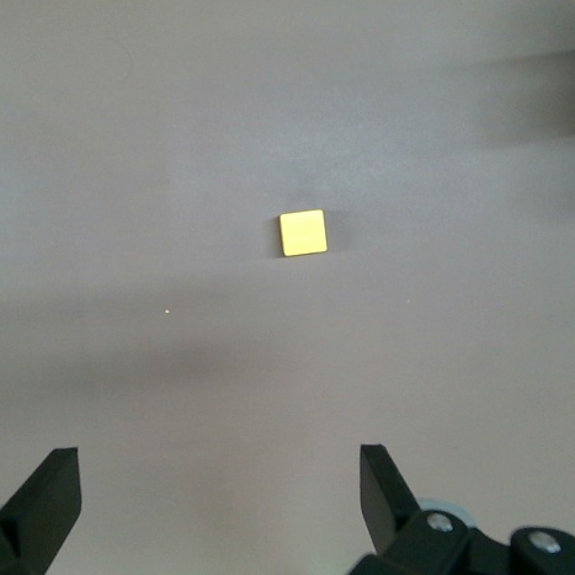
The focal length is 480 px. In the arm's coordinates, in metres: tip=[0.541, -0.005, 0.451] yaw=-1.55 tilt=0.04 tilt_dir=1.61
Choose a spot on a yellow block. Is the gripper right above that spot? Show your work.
Yellow block: at (302, 227)
Going straight down, the gripper lands at: (255, 286)
Gap right in the picture ≈ 0.058 m
Gap up in the picture ≈ 0.076 m
Picture right, in the arm's axes = (cos(yaw), sin(yaw)) = (cos(-1.55), sin(-1.55)) = (0.021, -1.000)
Picture up, in the arm's axes = (-sin(yaw), cos(yaw)) = (1.000, 0.021)
Move = gap right × picture right + gap up × picture up = 0.058 × (0.021, -1.000) + 0.076 × (1.000, 0.021) = (0.077, -0.056) m
New position = tip + move = (0.541, -0.005) + (0.077, -0.056) = (0.618, -0.061) m
Distance to move = √(0.077² + (-0.056)²) = 0.095 m
Lined up (within 0.02 m)? 0.095 ≥ 0.02, so no
